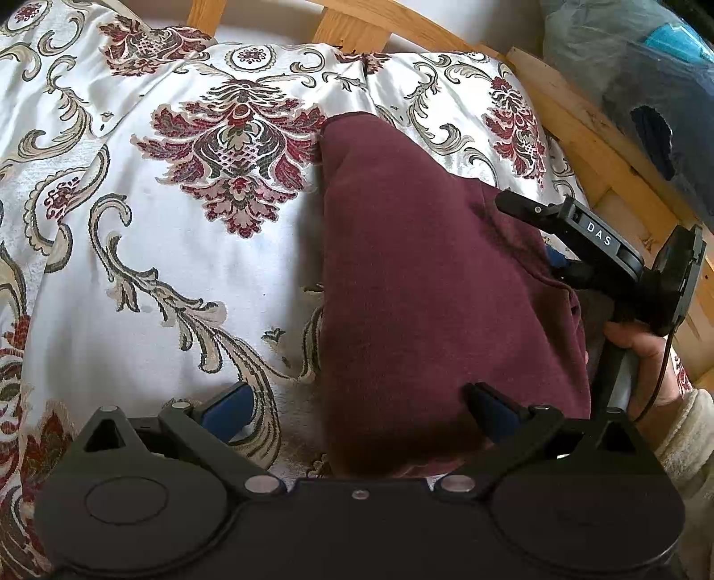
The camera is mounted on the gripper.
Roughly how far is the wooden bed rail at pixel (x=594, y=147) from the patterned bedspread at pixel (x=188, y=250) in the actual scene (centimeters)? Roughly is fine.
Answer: 58 centimeters
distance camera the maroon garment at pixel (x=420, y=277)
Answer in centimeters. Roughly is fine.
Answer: 17 centimeters
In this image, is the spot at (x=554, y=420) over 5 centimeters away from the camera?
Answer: yes
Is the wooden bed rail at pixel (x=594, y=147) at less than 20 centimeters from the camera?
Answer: no
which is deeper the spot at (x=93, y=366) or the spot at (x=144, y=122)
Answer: the spot at (x=144, y=122)
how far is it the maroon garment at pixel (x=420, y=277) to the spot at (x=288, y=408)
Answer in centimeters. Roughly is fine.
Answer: 10 centimeters
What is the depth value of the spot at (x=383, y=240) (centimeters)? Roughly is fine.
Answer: 18 centimeters
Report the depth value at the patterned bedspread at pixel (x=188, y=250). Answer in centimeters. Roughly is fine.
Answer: 18 centimeters
